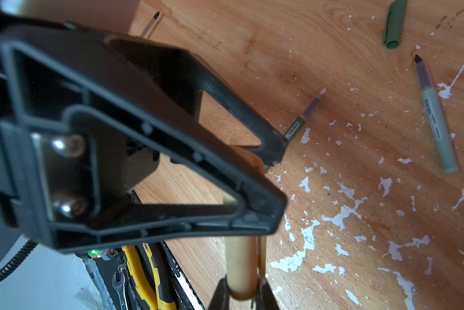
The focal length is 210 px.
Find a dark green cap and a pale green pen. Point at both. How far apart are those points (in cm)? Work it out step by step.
Dark green cap: pixel (397, 9), depth ~ 23.8 cm
Pale green pen: pixel (429, 95), depth ~ 20.5 cm
Gap across the image ~ 10.4 cm
Depth gap = 23.8 - 20.5 = 3.3 cm
Straight-line distance = sqrt(gap across the image**2 + depth gap**2) = sqrt(10.4**2 + 3.3**2) = 10.9 cm
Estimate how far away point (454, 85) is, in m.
0.21
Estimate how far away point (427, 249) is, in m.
0.19
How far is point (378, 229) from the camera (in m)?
0.21
